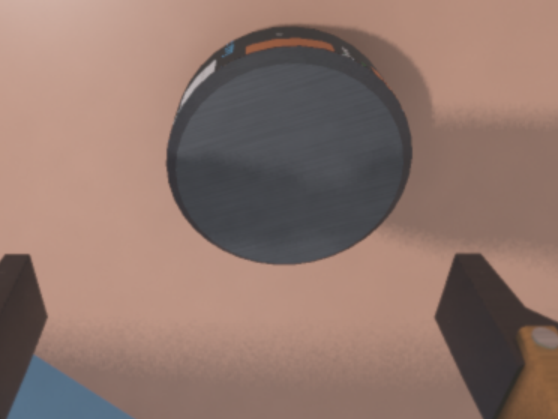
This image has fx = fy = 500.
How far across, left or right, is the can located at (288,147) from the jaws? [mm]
Right by 17 mm
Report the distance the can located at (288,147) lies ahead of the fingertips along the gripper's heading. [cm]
5.9 cm
